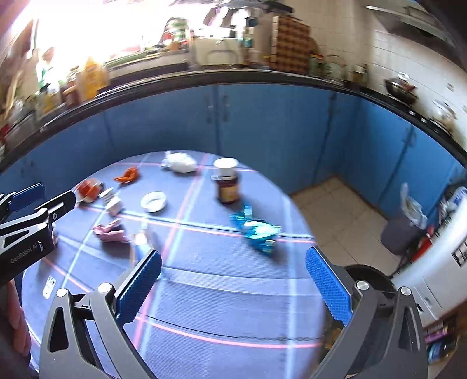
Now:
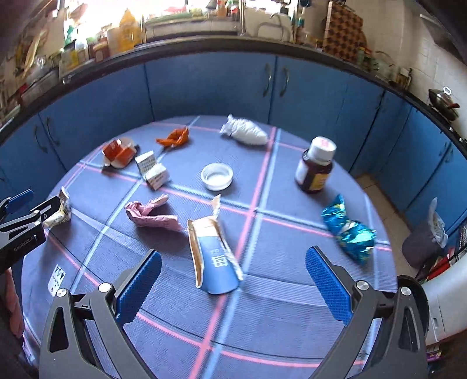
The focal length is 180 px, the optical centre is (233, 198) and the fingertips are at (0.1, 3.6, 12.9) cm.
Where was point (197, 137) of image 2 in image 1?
[145, 172]
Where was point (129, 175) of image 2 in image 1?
[96, 207]
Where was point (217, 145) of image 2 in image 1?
[159, 176]
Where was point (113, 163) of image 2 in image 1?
[85, 199]
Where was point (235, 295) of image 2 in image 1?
[161, 282]
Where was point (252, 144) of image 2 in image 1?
[185, 172]
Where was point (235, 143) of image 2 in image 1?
[172, 173]
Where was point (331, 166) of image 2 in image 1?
[237, 180]
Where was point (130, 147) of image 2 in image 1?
[96, 186]
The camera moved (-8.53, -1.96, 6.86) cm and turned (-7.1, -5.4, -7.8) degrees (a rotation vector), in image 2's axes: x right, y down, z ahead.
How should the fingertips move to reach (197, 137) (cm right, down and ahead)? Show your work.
Match in image 1: (145, 172)
Lens distortion: too large to triangulate
Depth ~ 30.9 cm
Right of the camera ~ -6.6 cm
Down from the camera ~ -11.1 cm
Offset = (right, down, depth) - fingertips = (-6.6, -11.1, 30.9) - (0.1, 3.6, 12.9) = (-6.7, -14.7, 18.0) cm
Is that point where the fingertips would close? no
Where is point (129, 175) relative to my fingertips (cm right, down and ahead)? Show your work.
Match in image 1: (96, 207)
Lens distortion: too large to triangulate
Depth ~ 24.3 cm
Right of the camera ~ -16.1 cm
Down from the camera ~ -3.5 cm
Offset = (right, down, depth) - fingertips = (-16.1, -3.5, 24.3) - (0.1, 3.6, 12.9) = (-16.2, -7.1, 11.4) cm
Is that point where the fingertips would close? no
